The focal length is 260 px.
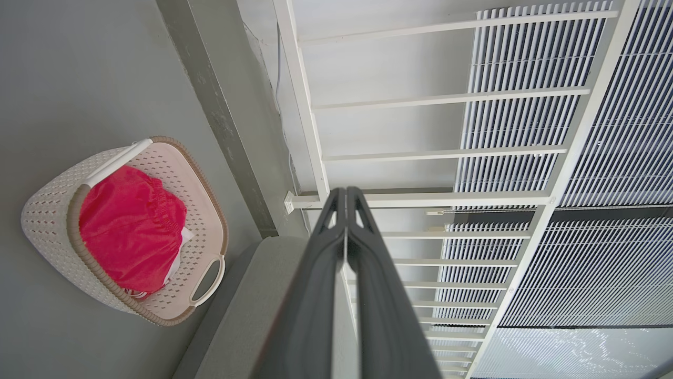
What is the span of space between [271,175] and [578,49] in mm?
964

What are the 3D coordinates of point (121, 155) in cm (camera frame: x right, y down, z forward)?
(-27.3, -3.1, 31.9)

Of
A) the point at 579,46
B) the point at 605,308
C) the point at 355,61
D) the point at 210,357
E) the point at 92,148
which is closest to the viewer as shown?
the point at 92,148

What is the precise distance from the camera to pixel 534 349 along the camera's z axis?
149.1 cm

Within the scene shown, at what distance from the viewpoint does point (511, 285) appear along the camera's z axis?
1.121 m

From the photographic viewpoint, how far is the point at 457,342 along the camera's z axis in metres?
1.511

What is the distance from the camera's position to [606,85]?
63.1cm

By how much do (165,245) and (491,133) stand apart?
2.957ft

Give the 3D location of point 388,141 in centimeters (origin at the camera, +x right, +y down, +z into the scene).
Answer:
(22.3, -15.8, 106.6)

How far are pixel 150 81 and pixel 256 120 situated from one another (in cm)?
33.3

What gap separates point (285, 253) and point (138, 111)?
18.80 inches

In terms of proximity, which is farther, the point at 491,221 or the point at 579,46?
the point at 491,221

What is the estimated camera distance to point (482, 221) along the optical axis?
3.408ft

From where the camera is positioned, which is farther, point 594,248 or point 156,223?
point 594,248

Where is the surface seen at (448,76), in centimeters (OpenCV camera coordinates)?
(40.5, -37.0, 90.6)

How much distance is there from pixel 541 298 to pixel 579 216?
555 mm

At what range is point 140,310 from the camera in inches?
13.35

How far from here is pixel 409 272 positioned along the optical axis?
51.66 inches

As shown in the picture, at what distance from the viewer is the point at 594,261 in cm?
107.4

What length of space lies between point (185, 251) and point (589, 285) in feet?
5.580

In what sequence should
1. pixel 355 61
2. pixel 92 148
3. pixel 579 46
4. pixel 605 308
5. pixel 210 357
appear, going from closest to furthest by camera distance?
pixel 92 148
pixel 210 357
pixel 579 46
pixel 355 61
pixel 605 308

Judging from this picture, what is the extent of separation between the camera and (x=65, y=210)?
27.9 centimetres

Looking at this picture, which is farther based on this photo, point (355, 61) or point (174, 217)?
point (355, 61)
